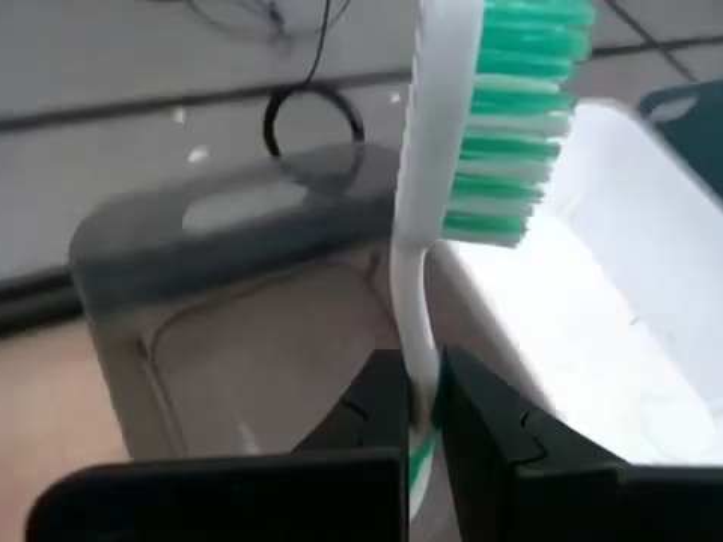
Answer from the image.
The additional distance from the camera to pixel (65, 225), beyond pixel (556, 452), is 45.6 inches.
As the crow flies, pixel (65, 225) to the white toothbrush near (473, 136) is 53.7 inches.
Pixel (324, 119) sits 61.1 inches from the camera.
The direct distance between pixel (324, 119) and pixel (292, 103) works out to 4.5 inches.
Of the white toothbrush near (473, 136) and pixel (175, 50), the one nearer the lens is the white toothbrush near (473, 136).
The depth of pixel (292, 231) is 9.6 inches.
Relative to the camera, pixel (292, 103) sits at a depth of 61.4 inches.
